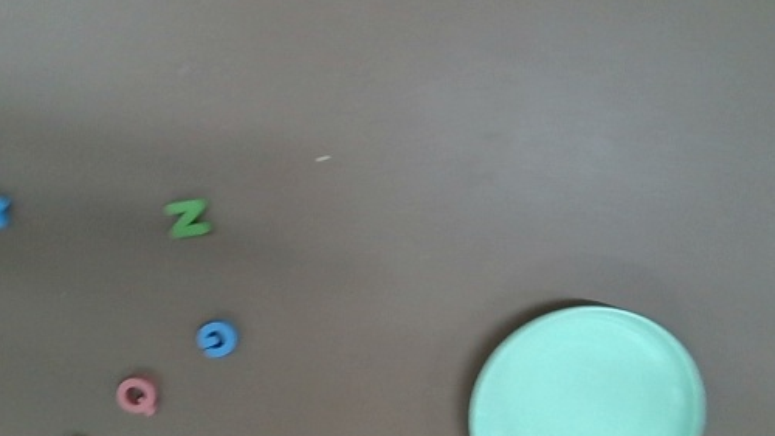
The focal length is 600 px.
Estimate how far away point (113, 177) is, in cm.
50.1
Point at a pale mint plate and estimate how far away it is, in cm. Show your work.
Location: (592, 384)
Edge pixels: (475, 383), (701, 432)
Apparent size = sqrt((701 - 475)^2 + (432 - 383)^2) = 231 px
True size: about 20.0 cm
Depth = focal length * true size / apparent size = 600 * 20.0 / 231 = 51.9 cm
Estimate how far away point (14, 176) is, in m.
0.502
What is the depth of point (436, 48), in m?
0.482
